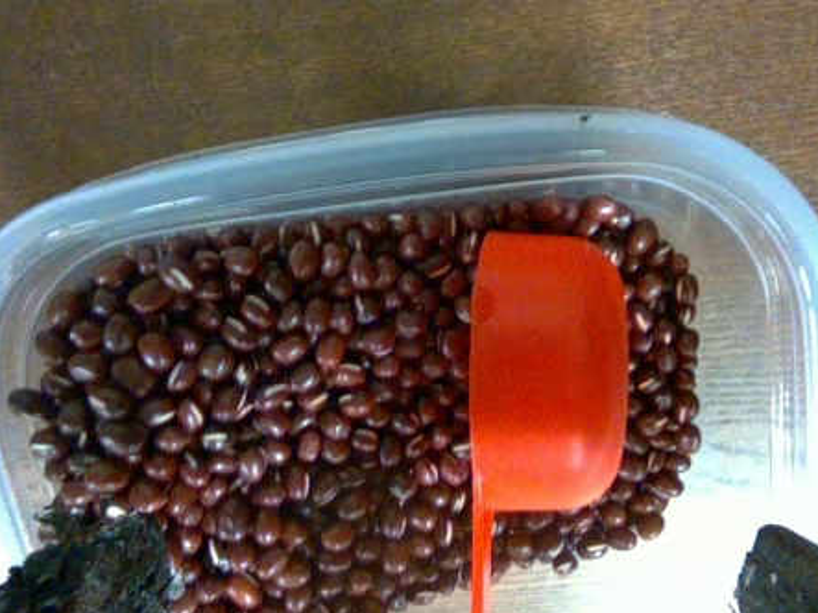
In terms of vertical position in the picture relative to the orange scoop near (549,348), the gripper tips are further down.
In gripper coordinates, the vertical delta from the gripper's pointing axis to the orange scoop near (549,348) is 2.4 cm up.
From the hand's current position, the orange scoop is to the right.
